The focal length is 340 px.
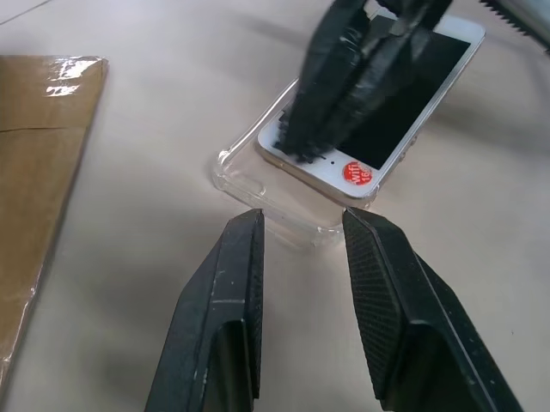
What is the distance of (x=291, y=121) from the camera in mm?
120

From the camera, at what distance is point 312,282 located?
0.358ft

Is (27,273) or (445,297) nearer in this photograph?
(445,297)

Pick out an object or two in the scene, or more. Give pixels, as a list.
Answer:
- white smartphone (392,103)
- clear plastic phone case (258,184)

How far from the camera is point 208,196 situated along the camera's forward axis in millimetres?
130

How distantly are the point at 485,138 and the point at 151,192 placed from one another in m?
0.143

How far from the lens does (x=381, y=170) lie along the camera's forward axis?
124 mm

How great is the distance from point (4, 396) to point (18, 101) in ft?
0.386

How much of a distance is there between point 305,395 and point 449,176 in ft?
0.330

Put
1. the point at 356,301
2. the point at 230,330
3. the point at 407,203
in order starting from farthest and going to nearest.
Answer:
the point at 407,203, the point at 356,301, the point at 230,330

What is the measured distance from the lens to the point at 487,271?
113 millimetres

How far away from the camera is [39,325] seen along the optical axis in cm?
10.6

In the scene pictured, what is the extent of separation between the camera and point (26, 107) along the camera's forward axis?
14.4 cm

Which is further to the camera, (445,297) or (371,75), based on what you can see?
(371,75)

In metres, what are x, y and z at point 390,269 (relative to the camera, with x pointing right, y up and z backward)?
(0.023, -0.013, -0.067)

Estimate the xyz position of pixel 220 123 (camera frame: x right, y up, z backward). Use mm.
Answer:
(-24, 36, -146)

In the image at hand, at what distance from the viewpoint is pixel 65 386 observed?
0.315 feet

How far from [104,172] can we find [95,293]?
5.0 cm
